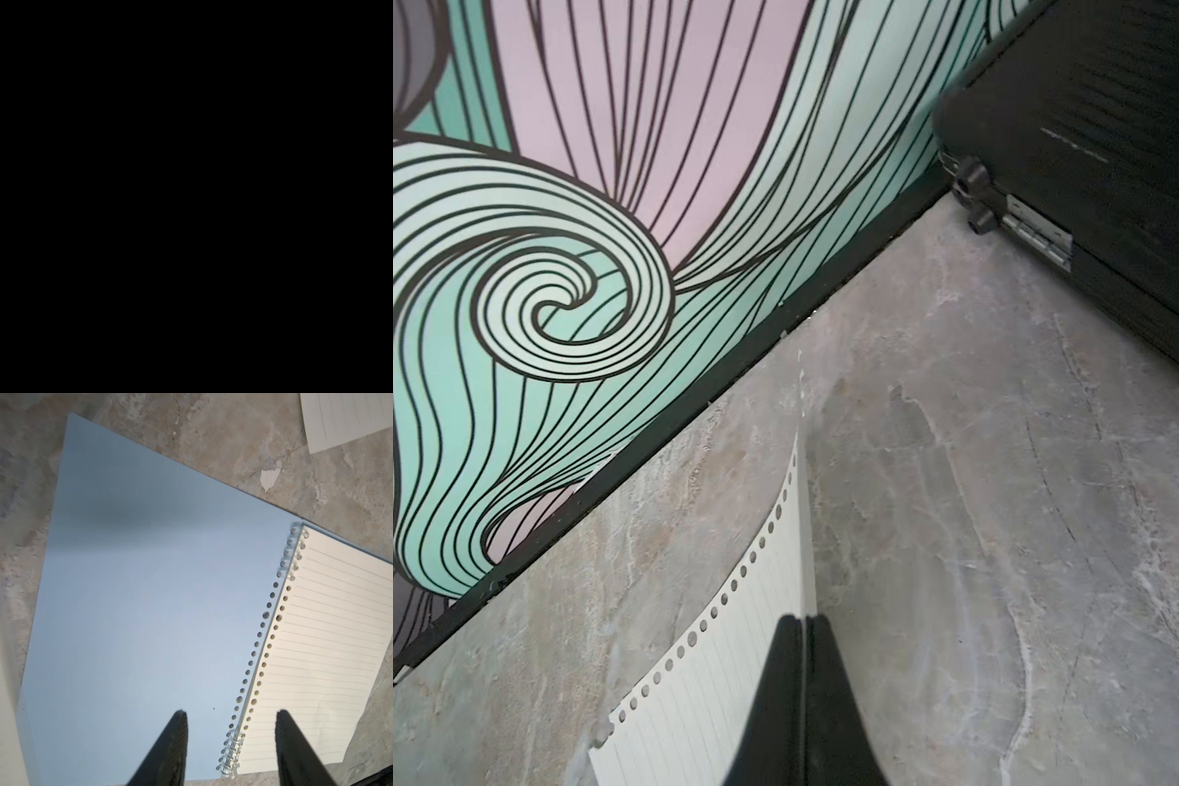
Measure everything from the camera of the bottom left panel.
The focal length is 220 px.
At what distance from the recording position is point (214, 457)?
0.169 m

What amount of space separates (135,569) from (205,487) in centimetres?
8.0

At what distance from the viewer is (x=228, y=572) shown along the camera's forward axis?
7.48 inches

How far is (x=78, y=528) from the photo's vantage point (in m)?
0.167

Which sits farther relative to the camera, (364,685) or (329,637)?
(364,685)

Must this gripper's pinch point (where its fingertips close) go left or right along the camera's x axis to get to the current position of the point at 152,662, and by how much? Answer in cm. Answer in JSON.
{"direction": "left", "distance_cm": 5.1}

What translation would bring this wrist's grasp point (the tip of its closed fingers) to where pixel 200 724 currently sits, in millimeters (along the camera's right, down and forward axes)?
(-10, 74, 126)

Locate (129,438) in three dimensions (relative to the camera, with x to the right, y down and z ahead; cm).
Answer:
(-4.3, -9.6, 16.0)

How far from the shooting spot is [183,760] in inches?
3.48

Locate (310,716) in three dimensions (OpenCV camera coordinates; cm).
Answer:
(13.9, 14.5, 24.7)

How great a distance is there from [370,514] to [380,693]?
0.227 meters

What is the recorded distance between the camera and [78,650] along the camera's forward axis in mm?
184

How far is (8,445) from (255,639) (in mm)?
218

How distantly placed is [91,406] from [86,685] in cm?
18.5

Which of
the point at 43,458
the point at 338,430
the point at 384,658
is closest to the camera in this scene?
the point at 43,458

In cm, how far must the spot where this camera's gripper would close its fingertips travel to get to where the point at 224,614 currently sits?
10.9

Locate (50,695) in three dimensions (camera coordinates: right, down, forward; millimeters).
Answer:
(-109, 76, 188)

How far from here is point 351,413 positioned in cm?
17.7

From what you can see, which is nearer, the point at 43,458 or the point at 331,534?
the point at 43,458

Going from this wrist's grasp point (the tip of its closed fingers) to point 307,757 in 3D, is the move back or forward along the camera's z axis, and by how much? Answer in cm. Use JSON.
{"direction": "back", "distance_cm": 3.1}

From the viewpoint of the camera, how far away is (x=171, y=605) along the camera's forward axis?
188 millimetres

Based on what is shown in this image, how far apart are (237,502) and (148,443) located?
0.073 meters

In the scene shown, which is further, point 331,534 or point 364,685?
point 364,685

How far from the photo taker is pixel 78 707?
0.637ft

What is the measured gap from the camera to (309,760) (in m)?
0.061

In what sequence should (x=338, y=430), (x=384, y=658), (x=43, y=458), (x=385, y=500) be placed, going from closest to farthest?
1. (x=43, y=458)
2. (x=338, y=430)
3. (x=385, y=500)
4. (x=384, y=658)

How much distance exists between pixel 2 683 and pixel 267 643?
0.690 ft
